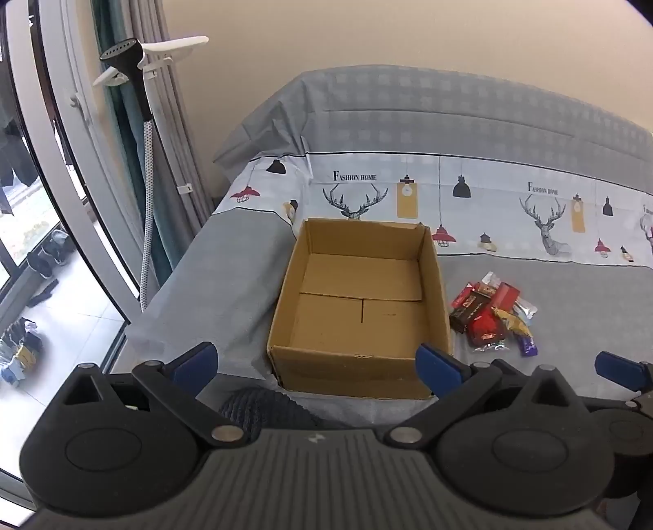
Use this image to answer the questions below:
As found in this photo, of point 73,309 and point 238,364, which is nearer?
point 238,364

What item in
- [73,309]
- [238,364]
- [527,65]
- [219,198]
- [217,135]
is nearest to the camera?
[238,364]

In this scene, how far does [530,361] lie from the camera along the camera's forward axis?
0.487m

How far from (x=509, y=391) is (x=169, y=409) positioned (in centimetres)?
9.4

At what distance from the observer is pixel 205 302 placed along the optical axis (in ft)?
1.496

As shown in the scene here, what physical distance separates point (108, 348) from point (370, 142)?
4.419ft

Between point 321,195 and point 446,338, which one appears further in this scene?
point 321,195

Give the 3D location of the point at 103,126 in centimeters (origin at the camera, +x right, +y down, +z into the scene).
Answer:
(-73.7, -49.7, 75.0)

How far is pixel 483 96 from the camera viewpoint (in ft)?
2.185

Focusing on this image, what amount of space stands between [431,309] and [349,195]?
0.428 m

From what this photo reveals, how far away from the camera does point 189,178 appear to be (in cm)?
100.0

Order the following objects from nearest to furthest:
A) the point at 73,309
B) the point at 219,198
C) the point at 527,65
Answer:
the point at 527,65, the point at 219,198, the point at 73,309

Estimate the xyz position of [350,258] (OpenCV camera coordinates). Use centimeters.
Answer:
(7.4, -3.1, 70.4)

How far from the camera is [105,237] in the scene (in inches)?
38.17

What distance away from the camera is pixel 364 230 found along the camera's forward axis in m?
0.665

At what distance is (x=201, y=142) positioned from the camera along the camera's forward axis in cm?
102.7

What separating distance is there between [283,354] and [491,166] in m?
0.765

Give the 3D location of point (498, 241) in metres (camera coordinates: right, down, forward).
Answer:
(0.507, -0.085, 0.747)

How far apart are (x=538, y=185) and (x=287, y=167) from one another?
0.762 meters

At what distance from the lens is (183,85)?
880 millimetres

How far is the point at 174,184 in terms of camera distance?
2.821 ft

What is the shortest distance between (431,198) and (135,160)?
3.037 feet

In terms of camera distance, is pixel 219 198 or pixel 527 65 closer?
pixel 527 65
